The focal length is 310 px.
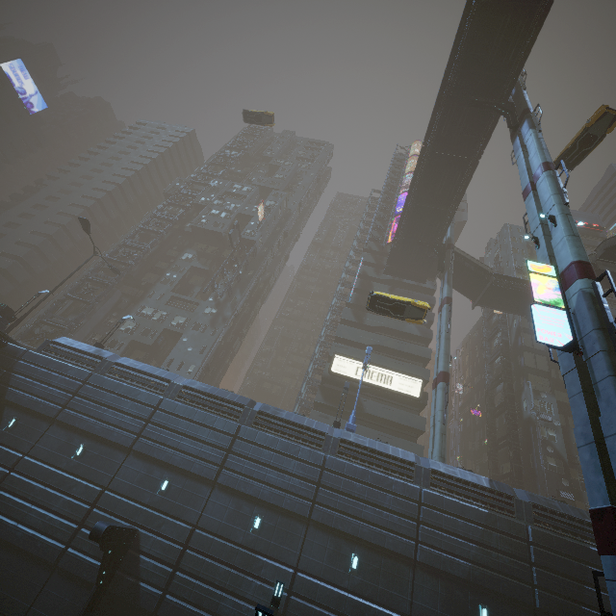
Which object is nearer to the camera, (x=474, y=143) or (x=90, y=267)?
(x=474, y=143)

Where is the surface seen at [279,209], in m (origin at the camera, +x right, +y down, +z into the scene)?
(-5.27, -18.33, 57.22)

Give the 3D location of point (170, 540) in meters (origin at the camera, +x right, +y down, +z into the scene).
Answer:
(-7.56, 12.81, 16.97)

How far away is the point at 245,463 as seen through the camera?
19.3 meters

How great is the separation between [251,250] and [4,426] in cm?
3550

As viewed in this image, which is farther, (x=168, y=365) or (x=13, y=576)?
(x=168, y=365)

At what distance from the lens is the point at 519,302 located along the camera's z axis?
126ft

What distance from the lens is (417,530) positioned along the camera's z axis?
17.7m

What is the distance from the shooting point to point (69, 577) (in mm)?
15898

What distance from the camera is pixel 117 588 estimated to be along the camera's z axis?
15547mm

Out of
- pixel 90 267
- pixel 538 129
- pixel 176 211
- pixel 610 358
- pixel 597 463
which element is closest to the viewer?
pixel 597 463

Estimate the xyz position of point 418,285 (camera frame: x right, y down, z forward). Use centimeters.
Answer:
(1618, -332, 4522)

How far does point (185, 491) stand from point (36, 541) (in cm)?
772

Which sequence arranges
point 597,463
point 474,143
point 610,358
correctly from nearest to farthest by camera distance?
point 597,463, point 610,358, point 474,143

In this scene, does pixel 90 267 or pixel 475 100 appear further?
pixel 90 267

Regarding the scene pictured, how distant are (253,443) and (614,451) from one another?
17359 millimetres

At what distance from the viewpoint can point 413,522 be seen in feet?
58.0

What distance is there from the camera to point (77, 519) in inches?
680

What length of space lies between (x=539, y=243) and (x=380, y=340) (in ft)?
80.0

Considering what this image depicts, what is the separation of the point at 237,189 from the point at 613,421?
6120 cm

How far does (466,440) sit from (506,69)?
46.1 meters

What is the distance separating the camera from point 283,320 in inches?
2975

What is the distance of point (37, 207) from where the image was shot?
2347 inches
